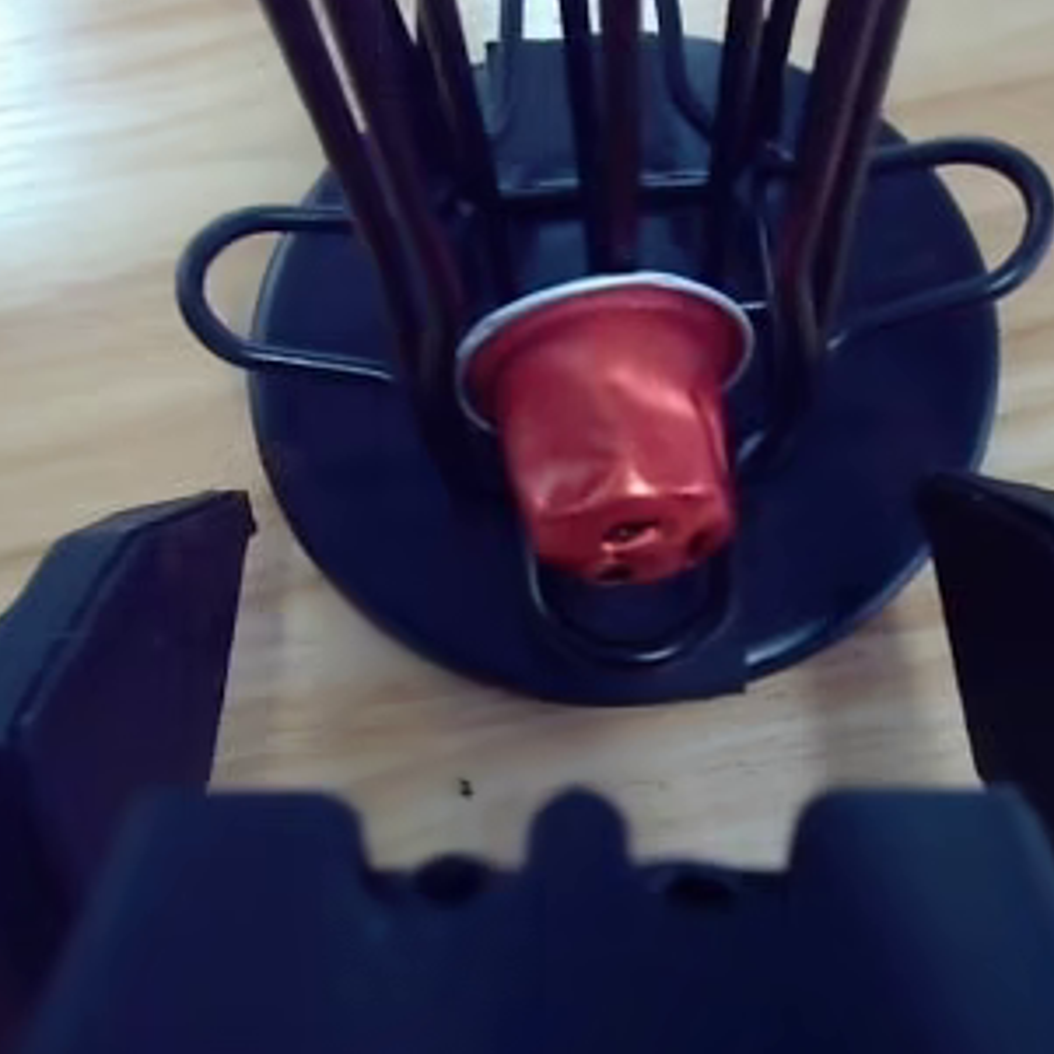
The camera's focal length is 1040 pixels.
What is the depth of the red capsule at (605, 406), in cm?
11.6
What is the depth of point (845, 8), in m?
0.078
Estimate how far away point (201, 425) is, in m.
0.162
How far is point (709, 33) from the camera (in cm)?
18.2
